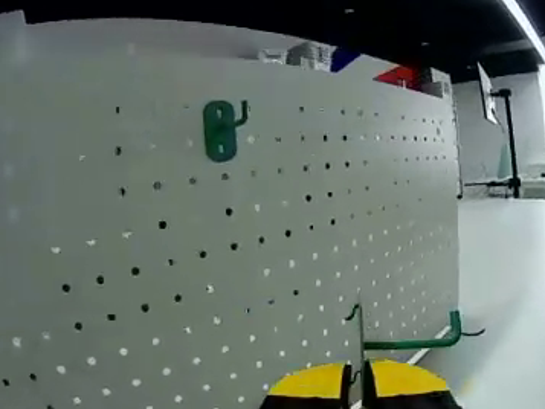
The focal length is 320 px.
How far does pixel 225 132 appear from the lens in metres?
0.23

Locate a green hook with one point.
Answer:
(438, 342)

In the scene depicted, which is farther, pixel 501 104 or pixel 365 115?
pixel 501 104

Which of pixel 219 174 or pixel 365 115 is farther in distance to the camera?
pixel 365 115

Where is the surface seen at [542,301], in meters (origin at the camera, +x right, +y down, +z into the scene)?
(0.490, 0.186, 0.423)

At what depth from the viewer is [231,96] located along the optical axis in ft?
0.77

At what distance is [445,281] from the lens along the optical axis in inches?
16.85

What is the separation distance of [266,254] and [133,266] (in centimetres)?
10.6

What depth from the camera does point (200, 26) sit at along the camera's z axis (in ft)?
8.71

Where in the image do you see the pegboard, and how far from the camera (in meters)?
(165, 295), 0.212 meters

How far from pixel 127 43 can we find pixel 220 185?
9.078 ft

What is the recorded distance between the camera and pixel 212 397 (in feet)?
0.74

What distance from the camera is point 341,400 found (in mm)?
74

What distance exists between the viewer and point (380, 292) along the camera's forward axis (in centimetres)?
33.8

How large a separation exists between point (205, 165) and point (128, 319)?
0.12m

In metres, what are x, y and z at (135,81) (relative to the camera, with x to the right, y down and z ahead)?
(-0.097, -0.081, 0.195)

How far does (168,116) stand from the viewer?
0.21 meters

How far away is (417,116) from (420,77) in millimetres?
4657

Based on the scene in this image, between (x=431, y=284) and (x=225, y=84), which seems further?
(x=431, y=284)
